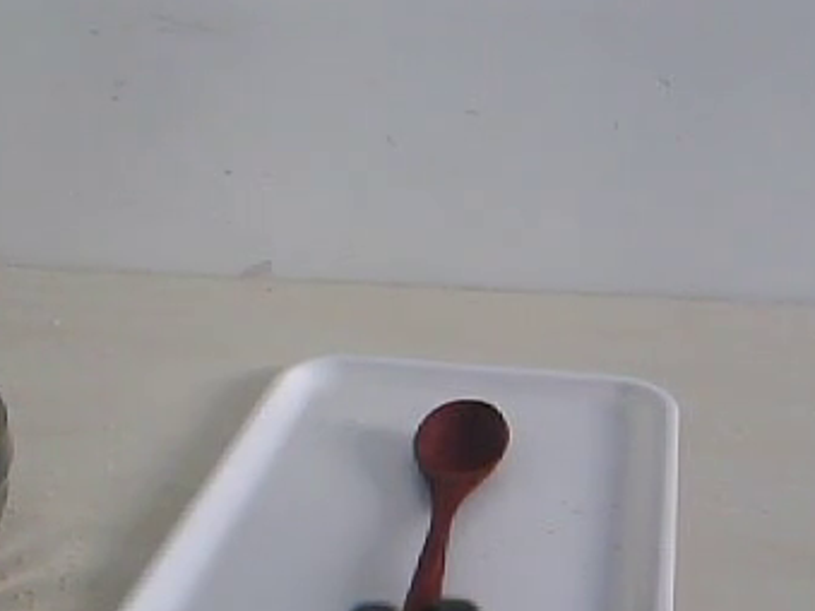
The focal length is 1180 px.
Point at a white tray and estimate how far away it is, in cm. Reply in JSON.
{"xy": [306, 528], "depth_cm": 49.2}
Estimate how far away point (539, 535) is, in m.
0.49
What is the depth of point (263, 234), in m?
0.71
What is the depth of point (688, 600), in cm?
44.9
